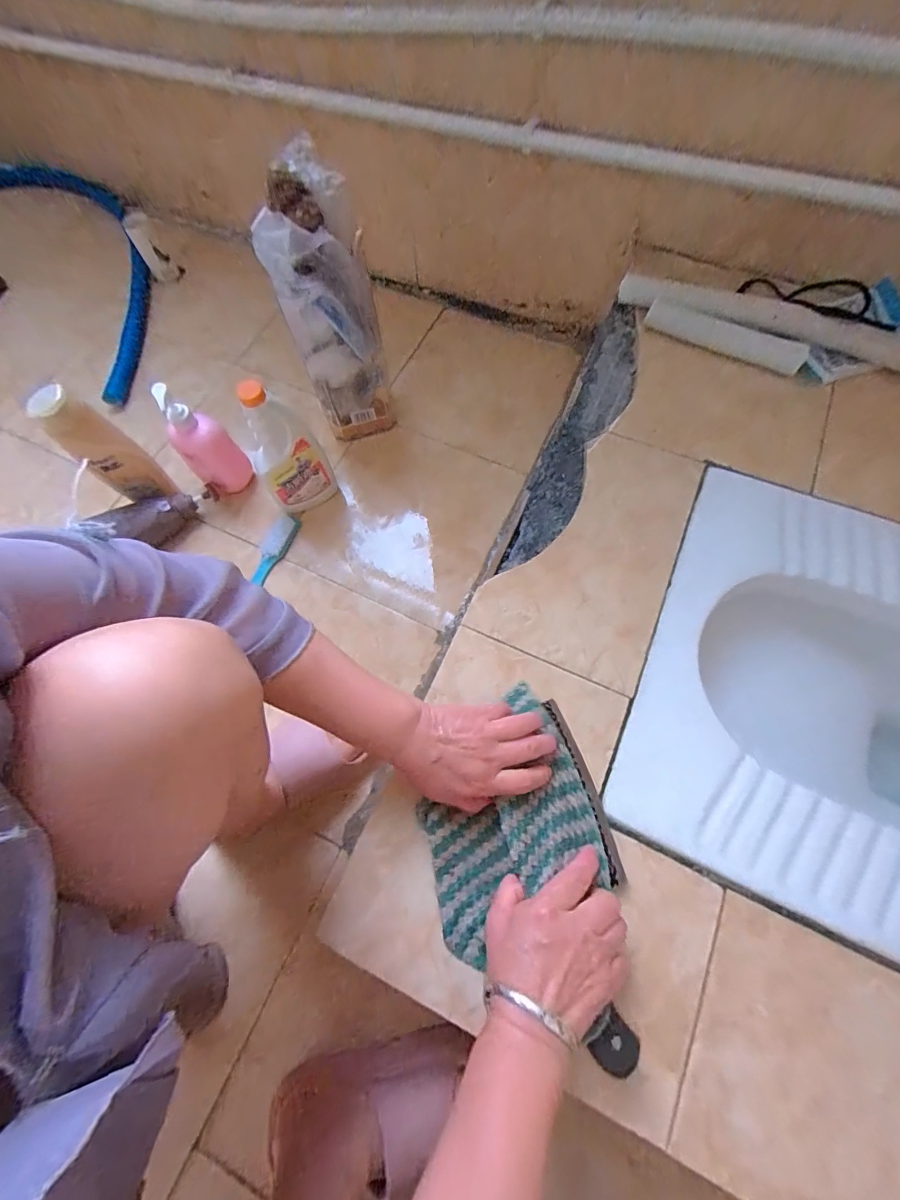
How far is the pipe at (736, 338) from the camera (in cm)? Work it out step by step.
Edge pixels: (646, 313), (805, 363)
True span ≈ 21.2 cm
Span in pixels = √((805 - 646)² + (363 - 313)²) = 167 px
Focal length ≈ 430 px
Distance from the camera = focal length × true span / span in pixels = 430 × 21.2 / 167 = 54.6 cm
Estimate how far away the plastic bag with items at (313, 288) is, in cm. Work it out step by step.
Edge pixels: (287, 143), (376, 434)
True span ≈ 42.6 cm
Span in pixels = √((376 - 287)² + (434 - 143)²) = 304 px
Distance from the camera = focal length × true span / span in pixels = 430 × 42.6 / 304 = 60.3 cm
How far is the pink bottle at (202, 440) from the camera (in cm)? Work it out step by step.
Edge pixels: (154, 384), (244, 491)
True span ≈ 20.3 cm
Span in pixels = √((244 - 154)² + (491 - 384)²) = 140 px
Distance from the camera = focal length × true span / span in pixels = 430 × 20.3 / 140 = 62.4 cm
